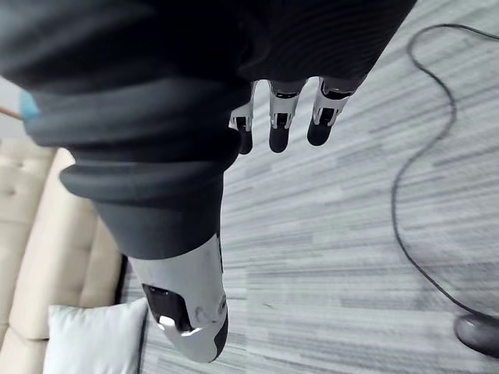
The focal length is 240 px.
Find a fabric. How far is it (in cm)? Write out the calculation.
Position in the image: (96, 340)
Opposite edges: (50, 335), (140, 335)
Size in the image = 140 - 50 = 90 px
True size: about 36.6 cm
Depth = focal length * true size / size in the image = 240 * 36.6 / 90 = 97.6 cm
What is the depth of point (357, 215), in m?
0.62
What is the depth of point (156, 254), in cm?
6.2
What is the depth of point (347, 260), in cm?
60.1
